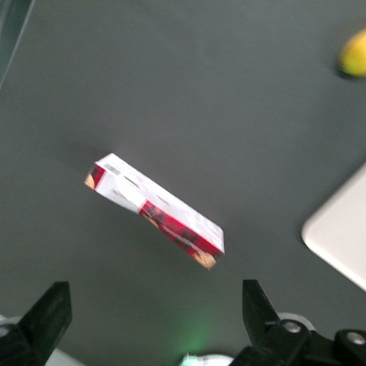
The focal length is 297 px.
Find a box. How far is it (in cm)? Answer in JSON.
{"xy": [156, 210], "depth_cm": 44.9}
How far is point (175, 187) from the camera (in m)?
0.516
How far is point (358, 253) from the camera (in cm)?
51.8
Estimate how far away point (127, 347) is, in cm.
65.5
